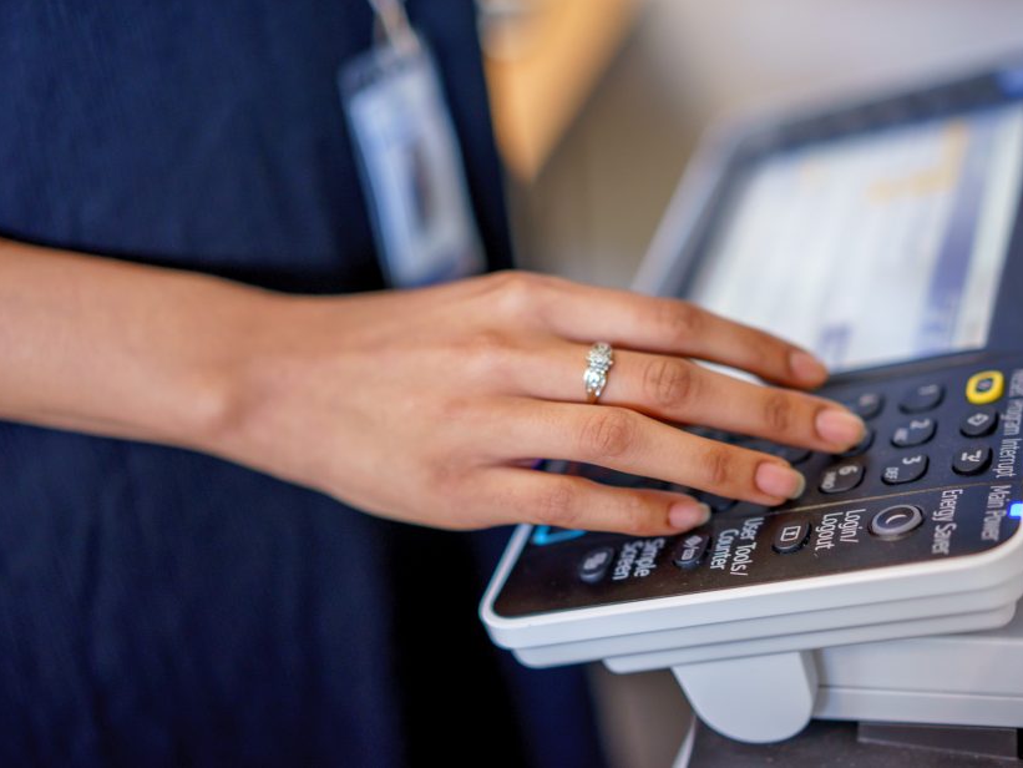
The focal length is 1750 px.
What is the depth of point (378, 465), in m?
0.491
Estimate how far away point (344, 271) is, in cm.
61.6
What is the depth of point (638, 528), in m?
0.474
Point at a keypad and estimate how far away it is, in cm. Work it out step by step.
Location: (841, 479)
Endpoints: (578, 566), (1022, 409)
Apparent size = sqrt((1022 - 578)^2 + (566 - 409)^2) = 471 px
True size: about 12.7 cm
Depth = focal length * true size / apparent size = 1750 * 12.7 / 471 = 47.2 cm
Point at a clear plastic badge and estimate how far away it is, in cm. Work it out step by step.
Location: (409, 167)
Endpoints: (381, 44), (437, 282)
Apparent size = sqrt((437 - 381)^2 + (282 - 44)^2) = 244 px
True size: about 8.9 cm
Depth = focal length * true size / apparent size = 1750 * 8.9 / 244 = 63.8 cm
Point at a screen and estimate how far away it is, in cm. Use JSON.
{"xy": [872, 237], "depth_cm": 60.6}
